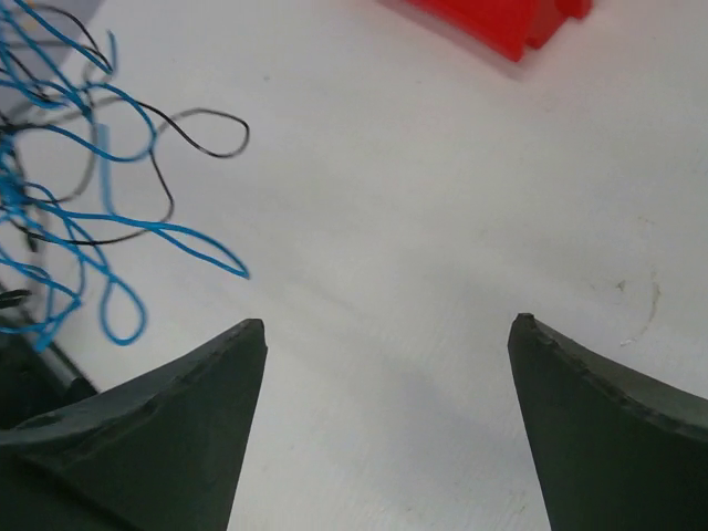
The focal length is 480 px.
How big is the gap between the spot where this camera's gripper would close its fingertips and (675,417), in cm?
9.0

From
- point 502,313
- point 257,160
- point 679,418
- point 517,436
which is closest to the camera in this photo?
point 679,418

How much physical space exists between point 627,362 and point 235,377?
18.8 cm

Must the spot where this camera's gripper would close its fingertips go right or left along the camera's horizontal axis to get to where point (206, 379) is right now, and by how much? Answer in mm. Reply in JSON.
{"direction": "left", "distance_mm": 42}

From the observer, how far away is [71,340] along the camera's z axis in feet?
1.32

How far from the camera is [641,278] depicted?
0.23 metres

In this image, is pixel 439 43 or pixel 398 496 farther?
pixel 439 43

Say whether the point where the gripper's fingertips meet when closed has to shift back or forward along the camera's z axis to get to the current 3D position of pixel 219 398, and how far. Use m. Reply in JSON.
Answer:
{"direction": "back", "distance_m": 0.038}

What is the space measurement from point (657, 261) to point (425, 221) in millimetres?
127

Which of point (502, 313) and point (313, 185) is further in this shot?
point (313, 185)

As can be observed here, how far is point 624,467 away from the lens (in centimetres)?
7.4

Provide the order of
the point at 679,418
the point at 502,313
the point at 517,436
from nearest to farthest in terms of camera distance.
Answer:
1. the point at 679,418
2. the point at 517,436
3. the point at 502,313

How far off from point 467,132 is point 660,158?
0.11 m

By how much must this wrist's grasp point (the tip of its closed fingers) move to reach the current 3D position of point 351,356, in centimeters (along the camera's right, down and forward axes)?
(-1.2, 3.5, 13.5)

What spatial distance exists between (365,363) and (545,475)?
17.1 centimetres

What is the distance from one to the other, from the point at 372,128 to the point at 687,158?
0.621 ft

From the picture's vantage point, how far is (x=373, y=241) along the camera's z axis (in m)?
0.30

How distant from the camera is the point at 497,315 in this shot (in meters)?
0.25

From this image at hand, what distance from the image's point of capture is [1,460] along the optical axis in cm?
5.2

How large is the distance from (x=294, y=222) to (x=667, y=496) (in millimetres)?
290

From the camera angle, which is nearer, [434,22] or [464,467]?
[464,467]

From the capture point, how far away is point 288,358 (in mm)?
304

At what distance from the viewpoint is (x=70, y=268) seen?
0.43 metres

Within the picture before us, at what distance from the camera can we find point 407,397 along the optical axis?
0.26 m

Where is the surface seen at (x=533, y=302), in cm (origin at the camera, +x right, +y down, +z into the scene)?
(9.5, 2.0, 24.6)

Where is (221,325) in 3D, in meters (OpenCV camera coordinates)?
(-0.090, 0.041, 0.336)

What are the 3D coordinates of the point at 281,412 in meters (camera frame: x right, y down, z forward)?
(-0.044, 0.090, 0.295)
